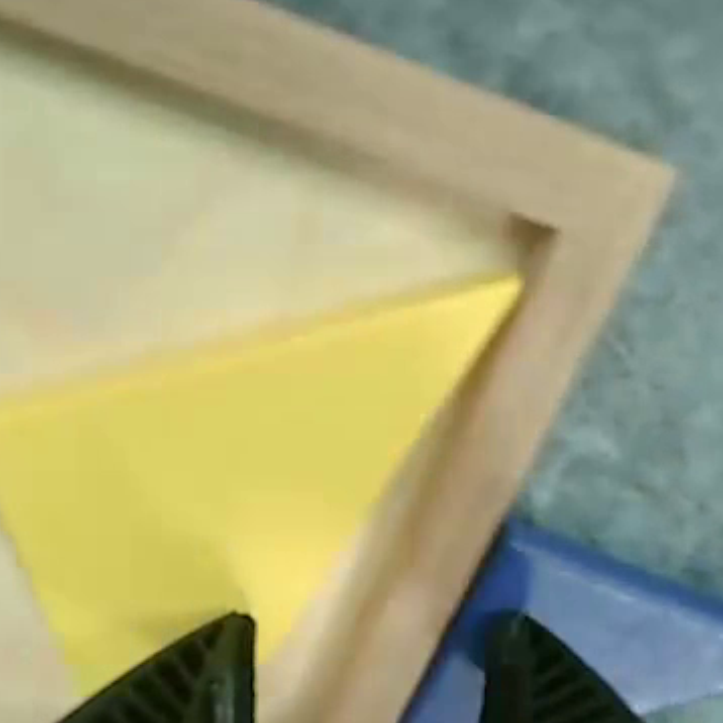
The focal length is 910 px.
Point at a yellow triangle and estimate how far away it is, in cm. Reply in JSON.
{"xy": [231, 471], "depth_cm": 11.3}
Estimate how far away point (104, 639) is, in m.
0.124
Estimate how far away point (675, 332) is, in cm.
11.4
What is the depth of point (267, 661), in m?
0.130
